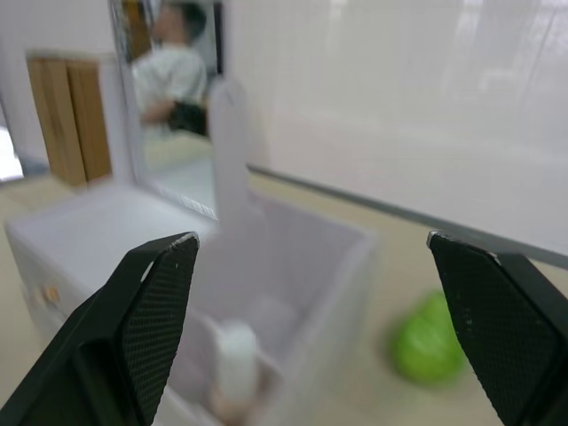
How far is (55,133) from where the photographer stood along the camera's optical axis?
0.59 metres

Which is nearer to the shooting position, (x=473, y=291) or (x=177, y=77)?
(x=473, y=291)

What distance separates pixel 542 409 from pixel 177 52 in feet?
0.99

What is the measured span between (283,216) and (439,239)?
23.4 cm

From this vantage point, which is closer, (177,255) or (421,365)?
(177,255)

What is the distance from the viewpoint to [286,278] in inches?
13.60

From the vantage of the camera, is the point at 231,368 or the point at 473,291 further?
the point at 231,368

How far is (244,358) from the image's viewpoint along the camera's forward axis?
0.20 metres

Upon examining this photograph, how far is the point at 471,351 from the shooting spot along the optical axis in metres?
0.08

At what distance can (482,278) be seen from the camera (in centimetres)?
7.7

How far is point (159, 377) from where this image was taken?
73mm

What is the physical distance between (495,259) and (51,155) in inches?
28.69

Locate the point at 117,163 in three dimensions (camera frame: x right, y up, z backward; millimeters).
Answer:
(-175, 50, -365)

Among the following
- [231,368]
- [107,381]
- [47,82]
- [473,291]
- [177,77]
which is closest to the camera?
[107,381]

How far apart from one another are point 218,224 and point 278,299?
0.11 meters

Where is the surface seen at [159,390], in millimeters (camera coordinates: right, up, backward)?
(-26, -38, -73)

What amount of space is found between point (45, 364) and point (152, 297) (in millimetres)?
20

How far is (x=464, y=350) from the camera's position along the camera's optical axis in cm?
8.5

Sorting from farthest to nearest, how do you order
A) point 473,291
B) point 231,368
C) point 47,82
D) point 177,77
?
point 47,82, point 177,77, point 231,368, point 473,291

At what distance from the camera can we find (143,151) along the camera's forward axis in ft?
1.16

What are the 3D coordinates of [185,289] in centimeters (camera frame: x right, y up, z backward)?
(-2.6, -2.1, -9.2)

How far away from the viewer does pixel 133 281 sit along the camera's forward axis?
0.07 metres

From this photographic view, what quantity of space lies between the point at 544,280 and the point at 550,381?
0.74 inches
